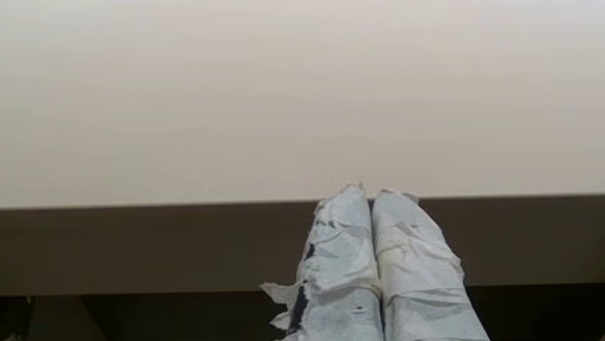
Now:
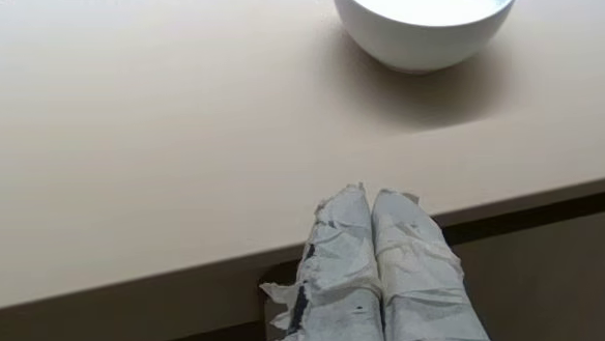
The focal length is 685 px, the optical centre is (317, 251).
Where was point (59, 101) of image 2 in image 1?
out of view
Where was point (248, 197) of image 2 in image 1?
out of view
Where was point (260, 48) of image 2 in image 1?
out of view
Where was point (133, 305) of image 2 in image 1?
[533, 229]
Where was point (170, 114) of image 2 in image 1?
[586, 28]
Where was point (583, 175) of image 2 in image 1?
out of view
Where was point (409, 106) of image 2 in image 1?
out of view
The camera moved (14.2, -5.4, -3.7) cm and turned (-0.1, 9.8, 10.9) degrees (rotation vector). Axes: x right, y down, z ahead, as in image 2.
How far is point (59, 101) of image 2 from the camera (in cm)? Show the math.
In image 1: out of view, so can't triangulate
Depth by eye ≈ 41.0 cm
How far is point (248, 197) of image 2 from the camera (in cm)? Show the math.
In image 1: out of view, so can't triangulate
Depth by eye ≈ 38.0 cm
